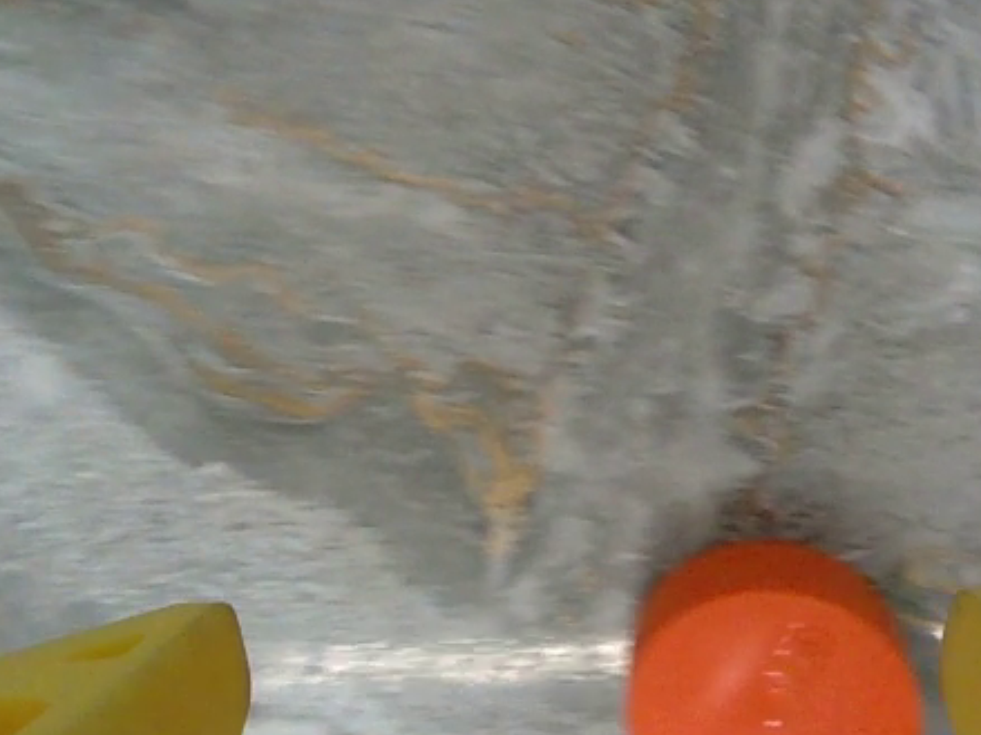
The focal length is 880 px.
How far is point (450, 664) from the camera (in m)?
0.176
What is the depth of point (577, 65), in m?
0.148
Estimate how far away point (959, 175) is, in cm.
14.4
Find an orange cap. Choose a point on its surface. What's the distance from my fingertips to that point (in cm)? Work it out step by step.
Where the fingertips would meet: at (593, 639), depth ≈ 9.3 cm
Orange cap: at (772, 704), depth ≈ 14.7 cm
Forward = object depth - fingertip depth = 14.7 - 9.3 = 5.4 cm
Right of the fingertips ≈ 3.1 cm
Down from the fingertips ≈ 3.2 cm
Straight-line distance = √(forward² + right² + down²) = √(5.4² + 3.1² + 3.2²) = 7.0 cm
